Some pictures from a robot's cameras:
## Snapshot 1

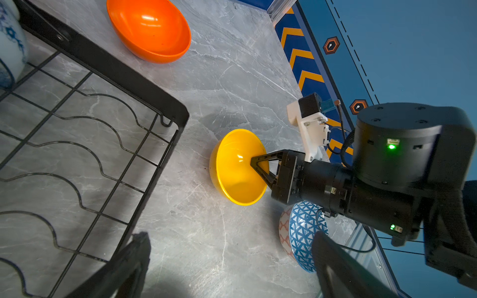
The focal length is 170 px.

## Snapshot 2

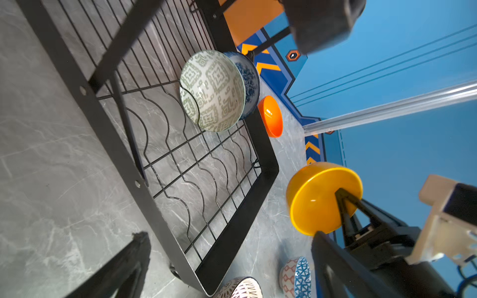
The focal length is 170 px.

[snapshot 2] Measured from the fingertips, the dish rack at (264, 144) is 32.6 centimeters away.
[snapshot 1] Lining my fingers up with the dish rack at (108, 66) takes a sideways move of 14.5 centimeters left.
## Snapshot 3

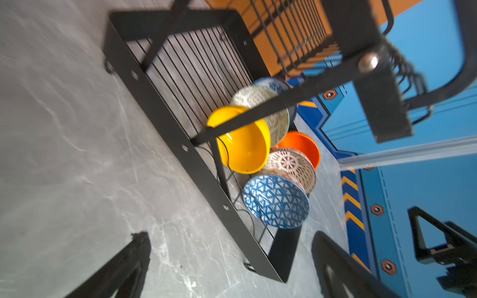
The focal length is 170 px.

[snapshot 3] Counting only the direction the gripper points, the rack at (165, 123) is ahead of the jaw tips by 14.7 centimeters.
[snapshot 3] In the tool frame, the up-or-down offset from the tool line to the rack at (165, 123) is 1.4 centimeters up.
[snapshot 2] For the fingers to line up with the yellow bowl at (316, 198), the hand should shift 14.7 centimeters right.
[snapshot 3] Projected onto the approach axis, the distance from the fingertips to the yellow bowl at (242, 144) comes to 20.4 centimeters.
